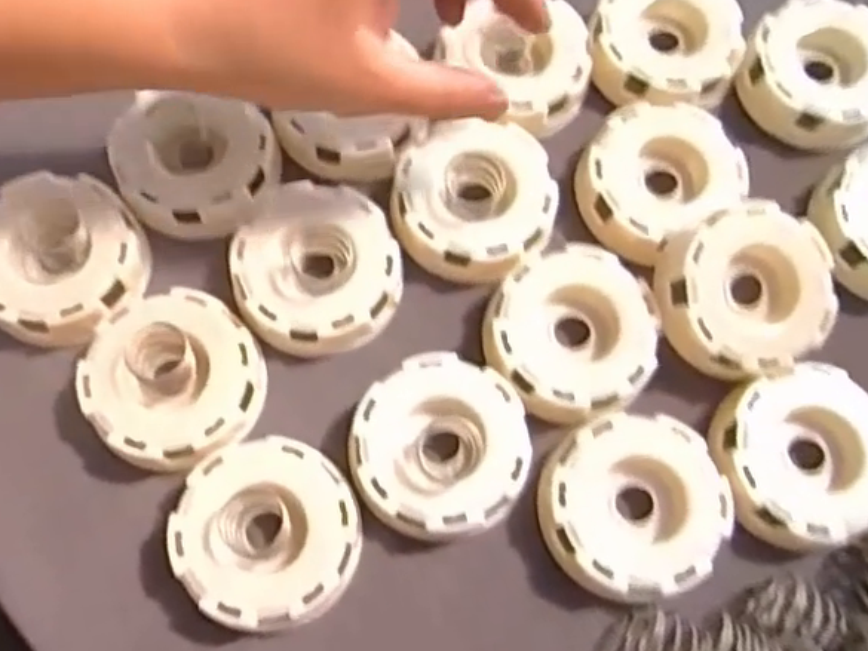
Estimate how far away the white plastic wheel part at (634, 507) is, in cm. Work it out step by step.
Edge pixels: (536, 507), (734, 507)
Physical span ≈ 7.3 cm
Apparent span = 734 − 536 = 198 px
Focal length ≈ 860 px
Depth = focal length × physical span ÷ apparent span = 860 × 7.3 ÷ 198 = 31.7 cm
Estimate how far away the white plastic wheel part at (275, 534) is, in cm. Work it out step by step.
Edge pixels: (263, 437), (263, 633)
Physical span ≈ 7.1 cm
Apparent span = 633 − 437 = 196 px
Depth = focal length × physical span ÷ apparent span = 860 × 7.1 ÷ 196 = 31.2 cm
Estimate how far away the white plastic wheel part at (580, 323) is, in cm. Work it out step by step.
Edge pixels: (569, 244), (569, 425)
Physical span ≈ 7.1 cm
Apparent span = 425 − 244 = 181 px
Depth = focal length × physical span ÷ apparent span = 860 × 7.1 ÷ 181 = 33.7 cm
